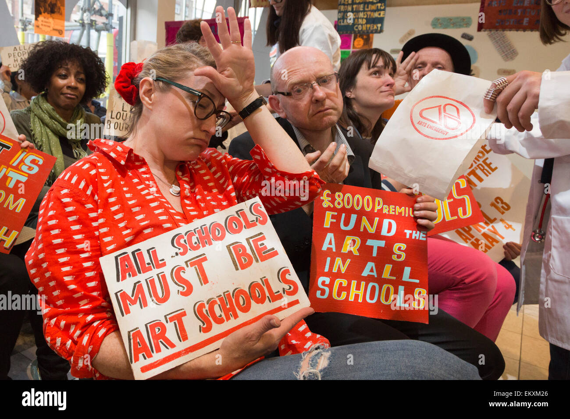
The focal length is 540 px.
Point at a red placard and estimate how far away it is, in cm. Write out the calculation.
Position in the image: (368, 255)
Opposite edges: (335, 183), (397, 319)
Apparent size = √((397 − 335)² + (319 − 183)²) = 149 px
Actual size ≈ 34.0 cm
Distance = focal length × actual size ÷ apparent size = 540 × 34.0 ÷ 149 = 123.2 cm
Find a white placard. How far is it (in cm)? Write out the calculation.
Position in the image: (199, 286)
Opposite edges: (119, 324), (281, 246)
Apparent size = √((281 − 119)² + (324 − 246)²) = 180 px
Actual size ≈ 33.4 cm
Distance = focal length × actual size ÷ apparent size = 540 × 33.4 ÷ 180 = 100.2 cm
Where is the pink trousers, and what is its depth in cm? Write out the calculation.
Position in the image: (469, 285)
Opposite edges: (427, 239), (503, 321)
Apparent size = √((503 − 427)² + (321 − 239)²) = 112 px
Actual size ≈ 31.8 cm
Distance = focal length × actual size ÷ apparent size = 540 × 31.8 ÷ 112 = 153.3 cm
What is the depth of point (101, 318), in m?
0.963
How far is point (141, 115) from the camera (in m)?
1.165
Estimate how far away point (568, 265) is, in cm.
121.9
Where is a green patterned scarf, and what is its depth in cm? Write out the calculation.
Position in the image: (55, 130)
Opposite edges: (41, 94), (64, 169)
Apparent size = √((64 − 41)² + (169 − 94)²) = 78 px
Actual size ≈ 28.7 cm
Distance = focal length × actual size ÷ apparent size = 540 × 28.7 ÷ 78 = 198.7 cm
